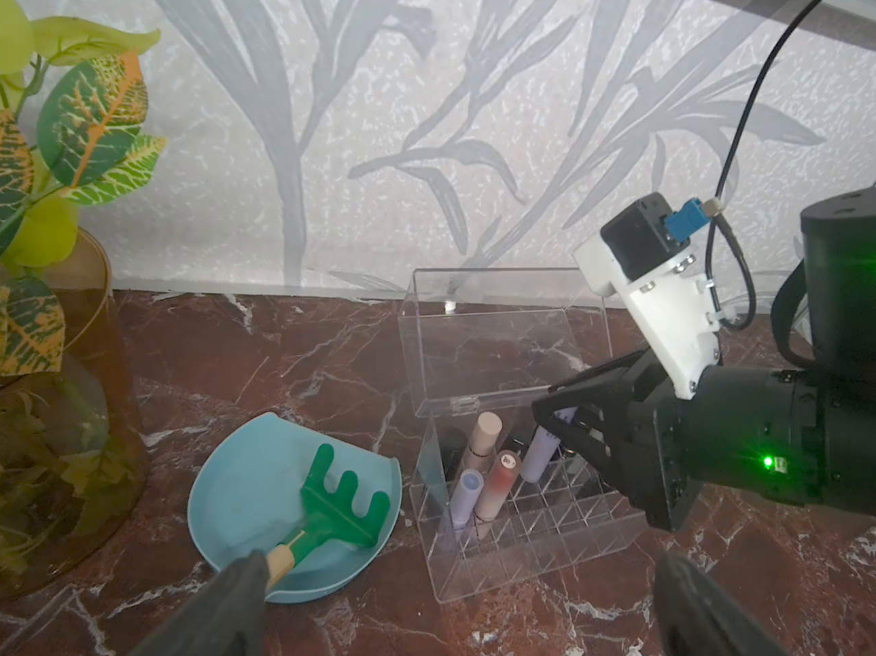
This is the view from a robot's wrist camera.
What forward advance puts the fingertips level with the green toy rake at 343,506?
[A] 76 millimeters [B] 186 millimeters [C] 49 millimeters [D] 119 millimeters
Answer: B
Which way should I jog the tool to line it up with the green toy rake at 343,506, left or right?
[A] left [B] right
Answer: A
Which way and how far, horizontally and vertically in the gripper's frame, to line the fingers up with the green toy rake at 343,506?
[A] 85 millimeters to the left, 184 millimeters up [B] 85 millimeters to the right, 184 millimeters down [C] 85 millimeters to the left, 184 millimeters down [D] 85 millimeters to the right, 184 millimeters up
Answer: C
